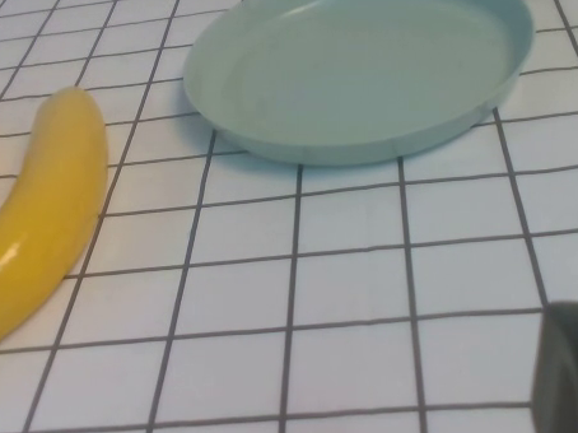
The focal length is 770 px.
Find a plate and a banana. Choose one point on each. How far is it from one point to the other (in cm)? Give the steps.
Plate: at (373, 61), depth ~ 48.6 cm
Banana: at (3, 278), depth ~ 34.0 cm
Difference in the image plane ~ 21.5 cm
Depth difference = 48.6 - 34.0 = 14.6 cm
Distance = sqrt(difference in the image plane**2 + depth difference**2) = sqrt(21.5**2 + 14.6**2) = 26.0 cm
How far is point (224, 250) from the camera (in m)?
0.377
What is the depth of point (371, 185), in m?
0.396
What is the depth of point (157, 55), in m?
0.553
